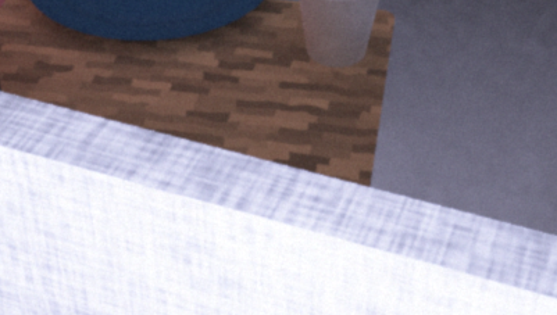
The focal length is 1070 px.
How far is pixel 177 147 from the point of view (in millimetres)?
282

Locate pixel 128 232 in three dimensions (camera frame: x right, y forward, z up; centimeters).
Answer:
(-3.9, 28.5, -2.0)

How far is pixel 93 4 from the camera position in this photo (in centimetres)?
111.0

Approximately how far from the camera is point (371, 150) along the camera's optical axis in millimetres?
948

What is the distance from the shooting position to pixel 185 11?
110.2cm

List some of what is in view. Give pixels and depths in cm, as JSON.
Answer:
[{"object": "cup", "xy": [338, 18], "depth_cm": 99.2}]

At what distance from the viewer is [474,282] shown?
250 mm

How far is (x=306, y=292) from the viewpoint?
0.274 metres

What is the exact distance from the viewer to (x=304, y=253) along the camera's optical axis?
265mm

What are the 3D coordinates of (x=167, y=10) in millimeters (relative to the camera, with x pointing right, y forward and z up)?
(-114, 1104, 151)

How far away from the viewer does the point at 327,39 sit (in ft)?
3.329
